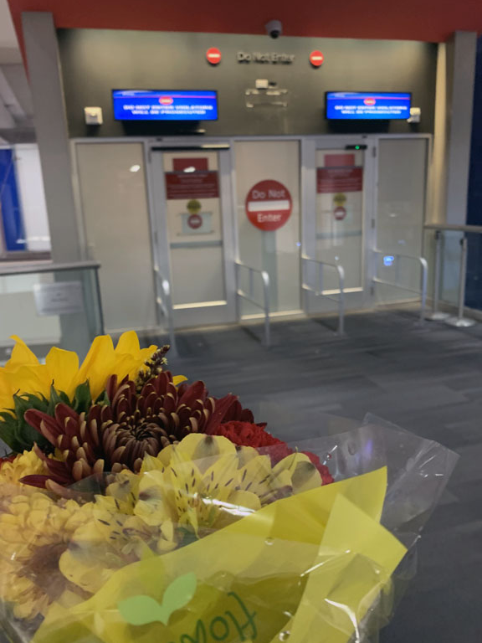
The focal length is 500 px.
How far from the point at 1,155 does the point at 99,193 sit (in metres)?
4.77

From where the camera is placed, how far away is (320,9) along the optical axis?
4.70m

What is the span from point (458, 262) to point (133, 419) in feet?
18.8

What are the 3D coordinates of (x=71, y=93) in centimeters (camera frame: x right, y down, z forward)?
(-168, -226, 502)

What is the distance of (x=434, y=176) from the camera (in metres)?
6.20

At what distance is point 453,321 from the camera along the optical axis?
5.71 meters

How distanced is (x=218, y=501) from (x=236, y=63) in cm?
569

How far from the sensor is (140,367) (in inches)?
31.1

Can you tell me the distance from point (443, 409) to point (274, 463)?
3.23 m

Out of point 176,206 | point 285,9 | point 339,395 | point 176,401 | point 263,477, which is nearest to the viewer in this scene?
point 263,477

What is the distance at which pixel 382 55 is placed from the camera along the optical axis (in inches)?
228

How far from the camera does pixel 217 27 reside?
16.0 feet

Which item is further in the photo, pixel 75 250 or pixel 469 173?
pixel 469 173

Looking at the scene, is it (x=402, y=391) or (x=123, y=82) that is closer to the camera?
(x=402, y=391)

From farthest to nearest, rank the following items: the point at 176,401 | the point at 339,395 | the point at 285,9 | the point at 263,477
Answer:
the point at 285,9
the point at 339,395
the point at 176,401
the point at 263,477

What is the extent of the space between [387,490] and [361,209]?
5.99 m

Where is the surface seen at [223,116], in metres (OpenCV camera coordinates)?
(-0.19, -2.21, 5.48)

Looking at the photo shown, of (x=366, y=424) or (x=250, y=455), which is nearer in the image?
(x=250, y=455)

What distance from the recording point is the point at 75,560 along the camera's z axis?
0.50 metres

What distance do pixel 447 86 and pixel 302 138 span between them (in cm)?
180

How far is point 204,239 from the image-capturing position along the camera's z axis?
5.75m

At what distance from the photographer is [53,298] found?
3.87 metres

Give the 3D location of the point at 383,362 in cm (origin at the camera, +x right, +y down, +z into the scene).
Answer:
(127, 37, 450)
